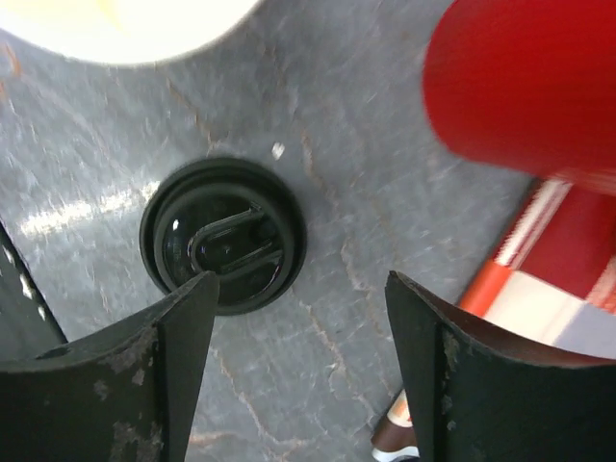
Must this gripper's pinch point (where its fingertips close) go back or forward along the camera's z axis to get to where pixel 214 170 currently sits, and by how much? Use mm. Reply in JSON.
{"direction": "forward", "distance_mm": 49}

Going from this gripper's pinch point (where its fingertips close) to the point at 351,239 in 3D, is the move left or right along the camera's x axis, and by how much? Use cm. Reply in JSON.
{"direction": "right", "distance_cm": 3.1}

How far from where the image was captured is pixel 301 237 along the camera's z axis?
21.5 cm

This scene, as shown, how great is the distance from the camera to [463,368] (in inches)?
3.01

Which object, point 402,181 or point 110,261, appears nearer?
point 110,261

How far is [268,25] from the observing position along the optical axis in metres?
0.191

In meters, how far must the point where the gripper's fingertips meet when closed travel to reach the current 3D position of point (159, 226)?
0.086

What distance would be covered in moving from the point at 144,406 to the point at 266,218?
12.4cm

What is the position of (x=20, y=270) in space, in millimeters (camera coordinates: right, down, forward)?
(-157, 21, 204)

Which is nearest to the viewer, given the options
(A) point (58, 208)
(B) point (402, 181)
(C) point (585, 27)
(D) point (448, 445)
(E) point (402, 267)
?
(D) point (448, 445)

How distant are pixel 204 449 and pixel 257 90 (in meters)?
0.249

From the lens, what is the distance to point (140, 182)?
203 millimetres

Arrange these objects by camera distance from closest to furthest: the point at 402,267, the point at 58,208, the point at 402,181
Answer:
the point at 58,208
the point at 402,181
the point at 402,267

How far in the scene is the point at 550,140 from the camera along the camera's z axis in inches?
5.79

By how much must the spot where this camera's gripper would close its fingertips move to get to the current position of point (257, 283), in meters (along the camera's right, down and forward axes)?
(-0.024, 0.007, 0.054)

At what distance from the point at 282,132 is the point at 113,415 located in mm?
169

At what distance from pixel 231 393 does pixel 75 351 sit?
20.2 cm

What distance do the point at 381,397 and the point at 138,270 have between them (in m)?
0.202

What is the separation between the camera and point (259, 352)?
0.254m

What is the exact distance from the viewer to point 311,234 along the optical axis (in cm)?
23.4

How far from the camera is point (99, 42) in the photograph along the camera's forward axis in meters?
0.085

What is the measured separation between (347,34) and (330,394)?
0.240m

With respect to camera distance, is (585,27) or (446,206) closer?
(585,27)

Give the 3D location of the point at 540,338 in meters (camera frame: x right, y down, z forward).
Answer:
(0.191, 0.087, 0.304)

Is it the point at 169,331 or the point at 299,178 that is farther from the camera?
the point at 299,178

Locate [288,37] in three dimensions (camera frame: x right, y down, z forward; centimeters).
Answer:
(-0.9, -10.1, 19.5)

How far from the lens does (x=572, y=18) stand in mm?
124
